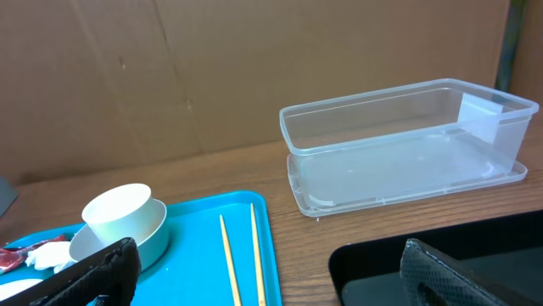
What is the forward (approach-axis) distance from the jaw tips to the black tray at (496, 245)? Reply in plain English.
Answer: For the fingertips to be even with the black tray at (496, 245), the arm must advance 142 mm.
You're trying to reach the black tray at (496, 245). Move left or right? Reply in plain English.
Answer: Horizontally, the black tray at (496, 245) is offset from the gripper to the right.
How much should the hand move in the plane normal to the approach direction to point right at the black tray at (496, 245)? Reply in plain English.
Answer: The alignment correction needed for the black tray at (496, 245) in the tool frame is 229 mm to the right and 129 mm down.
